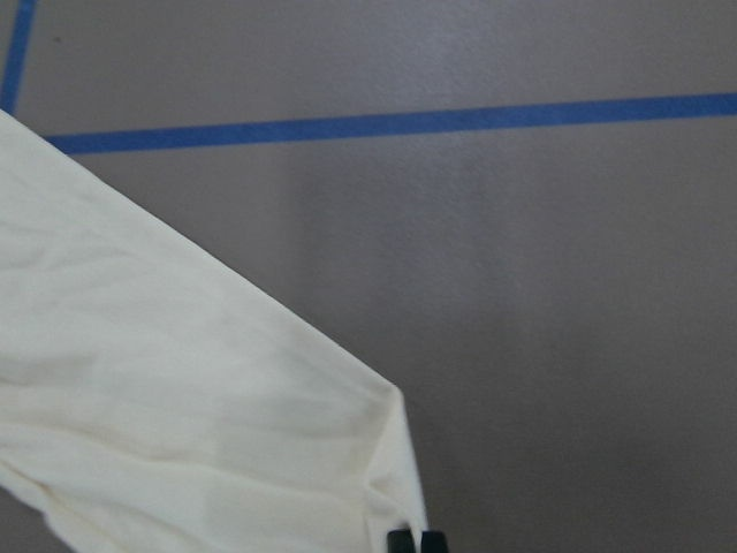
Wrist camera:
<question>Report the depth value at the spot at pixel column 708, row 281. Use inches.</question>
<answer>7.8</answer>
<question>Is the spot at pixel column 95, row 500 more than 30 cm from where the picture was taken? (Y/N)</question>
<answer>N.</answer>
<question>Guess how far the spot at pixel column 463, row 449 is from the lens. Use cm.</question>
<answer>19.1</answer>
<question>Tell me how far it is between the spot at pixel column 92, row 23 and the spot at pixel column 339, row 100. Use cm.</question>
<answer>13.3</answer>
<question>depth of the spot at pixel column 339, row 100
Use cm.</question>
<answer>23.3</answer>
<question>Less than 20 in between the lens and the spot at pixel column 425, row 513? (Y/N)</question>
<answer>Y.</answer>
